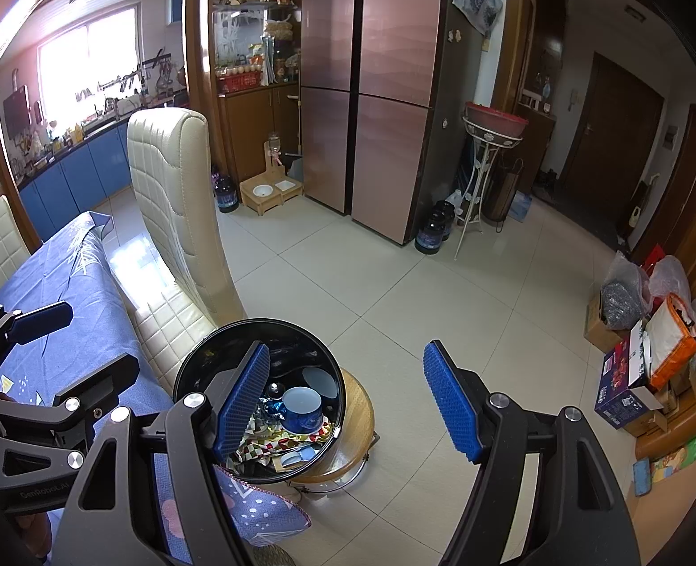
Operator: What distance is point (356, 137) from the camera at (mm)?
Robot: It's 1296 millimeters away.
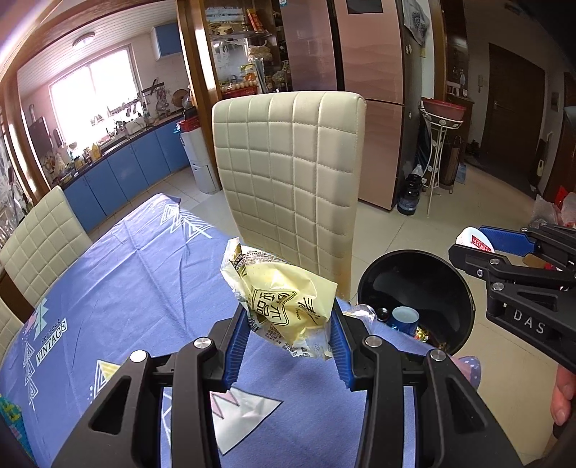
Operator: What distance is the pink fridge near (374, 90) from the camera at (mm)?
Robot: It's 999 millimeters away.
